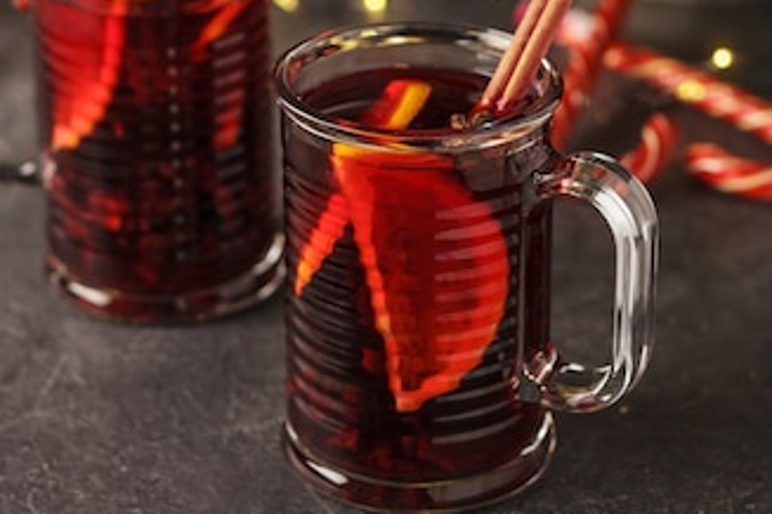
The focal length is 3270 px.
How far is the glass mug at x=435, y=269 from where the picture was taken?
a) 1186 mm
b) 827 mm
b)
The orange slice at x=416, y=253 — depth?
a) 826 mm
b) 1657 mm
a)
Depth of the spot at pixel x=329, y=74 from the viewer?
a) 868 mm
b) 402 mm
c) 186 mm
a)
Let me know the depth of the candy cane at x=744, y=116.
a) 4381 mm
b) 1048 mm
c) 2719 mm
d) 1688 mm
b)
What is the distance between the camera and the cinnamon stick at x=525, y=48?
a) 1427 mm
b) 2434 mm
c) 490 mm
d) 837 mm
d)
